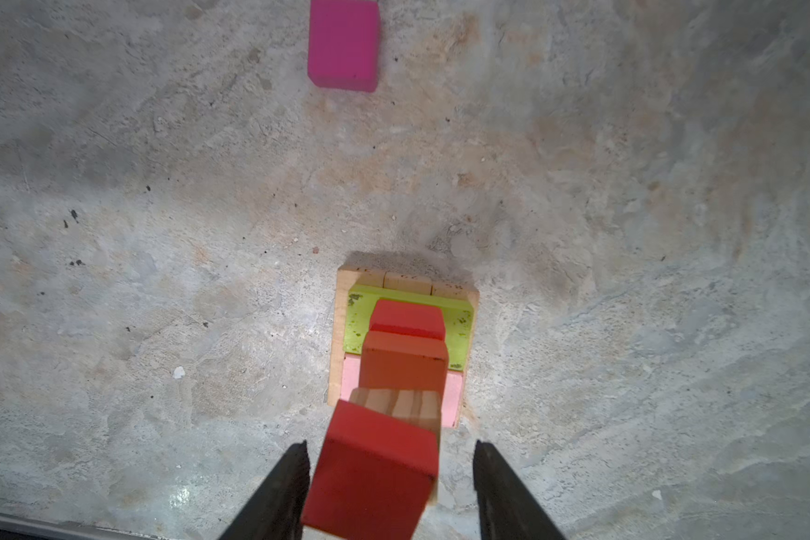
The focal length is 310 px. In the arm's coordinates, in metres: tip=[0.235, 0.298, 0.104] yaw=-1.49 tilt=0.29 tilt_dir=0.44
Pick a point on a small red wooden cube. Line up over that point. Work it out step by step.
Small red wooden cube: at (374, 476)
Going straight down, the gripper lands at: (386, 462)
Gap right in the picture ≈ -0.001 m
Gap up in the picture ≈ 0.007 m (measured in the arm's xy plane; from this camera angle, the point appears below the landing spot)
Picture right, in the arm's axes = (cos(yaw), sin(yaw)) = (cos(-1.49), sin(-1.49)) = (0.081, -0.997)
Picture up, in the arm's axes = (-sin(yaw), cos(yaw)) = (0.997, 0.081)
Move = gap right · picture right + gap up · picture up = -0.001 · (0.081, -0.997) + 0.007 · (0.997, 0.081) = (0.007, 0.002) m
Target = tip + move = (0.235, 0.298) + (0.007, 0.002) = (0.242, 0.300) m
Distance to move = √(0.007² + 0.002²) = 0.007 m
Already lined up (within 0.02 m)? 0.007 < 0.02, so yes
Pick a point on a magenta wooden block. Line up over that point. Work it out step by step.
Magenta wooden block: at (344, 44)
Going straight down, the gripper lands at: (386, 462)
Gap right in the picture ≈ -0.026 m
Gap up in the picture ≈ 0.140 m
Picture right, in the arm's axes = (cos(yaw), sin(yaw)) = (cos(-1.49), sin(-1.49)) = (0.081, -0.997)
Picture up, in the arm's axes = (-sin(yaw), cos(yaw)) = (0.997, 0.081)
Move = gap right · picture right + gap up · picture up = -0.026 · (0.081, -0.997) + 0.140 · (0.997, 0.081) = (0.137, 0.037) m
Target = tip + move = (0.235, 0.298) + (0.137, 0.037) = (0.372, 0.335) m
Distance to move = √(0.137² + 0.037²) = 0.142 m
Already lined up (within 0.02 m)? 0.142 ≥ 0.02, so no
